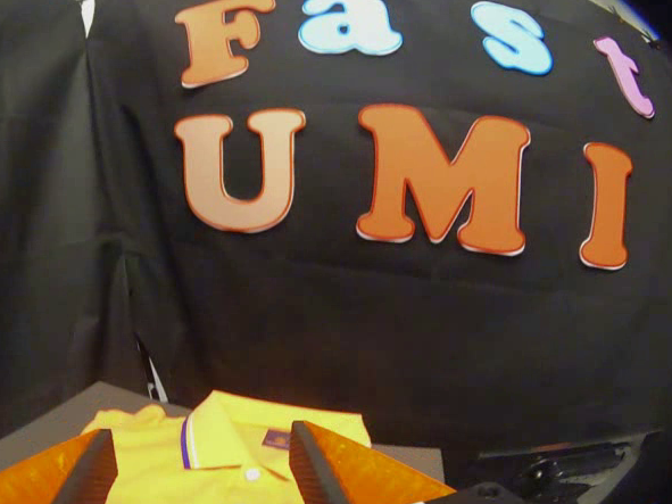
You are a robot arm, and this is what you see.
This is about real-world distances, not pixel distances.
distance the spot at (x=297, y=58) and the spot at (x=350, y=295) ~67.6cm.
distance the spot at (x=76, y=89) and the spot at (x=123, y=261) ~66.1cm.
distance the spot at (x=229, y=230) and the spot at (x=163, y=64) ~61.5cm.
Looking at this photo, would you say the spot at (x=123, y=261) is nearer to the camera than the spot at (x=350, y=295)? No.
What's the range from the camera to the spot at (x=77, y=259)? ~85.7cm.
If I'm looking through this camera, how far away is the spot at (x=76, y=89)? ~82.9cm.
